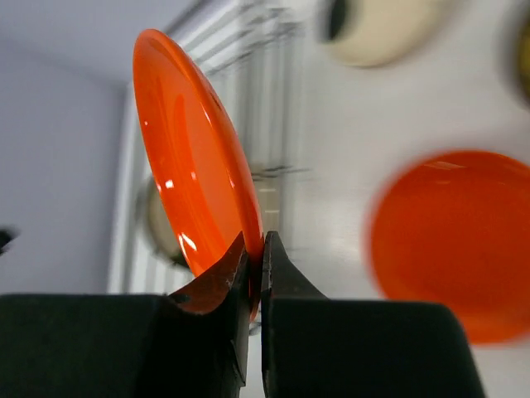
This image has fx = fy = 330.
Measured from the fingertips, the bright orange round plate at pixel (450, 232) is 7.2 inches away.
